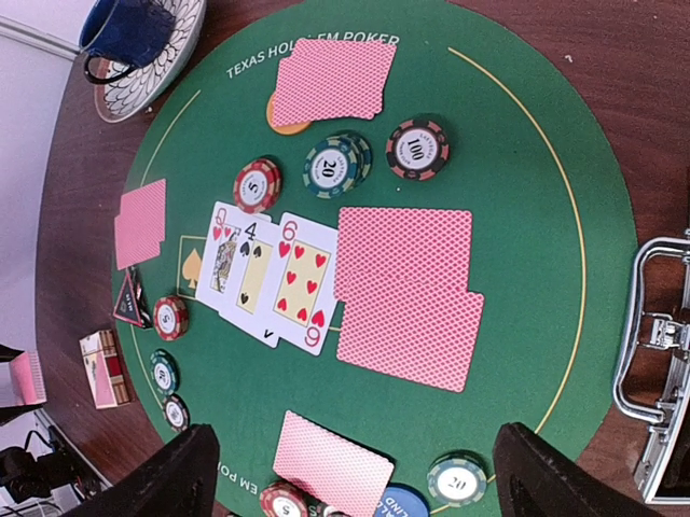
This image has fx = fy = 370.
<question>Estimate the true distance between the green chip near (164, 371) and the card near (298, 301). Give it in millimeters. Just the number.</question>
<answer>172</answer>
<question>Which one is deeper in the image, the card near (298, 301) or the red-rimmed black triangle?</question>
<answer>red-rimmed black triangle</answer>
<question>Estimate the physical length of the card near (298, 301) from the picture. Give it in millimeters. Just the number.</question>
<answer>87</answer>
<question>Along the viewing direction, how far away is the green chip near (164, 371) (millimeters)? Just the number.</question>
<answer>312</answer>
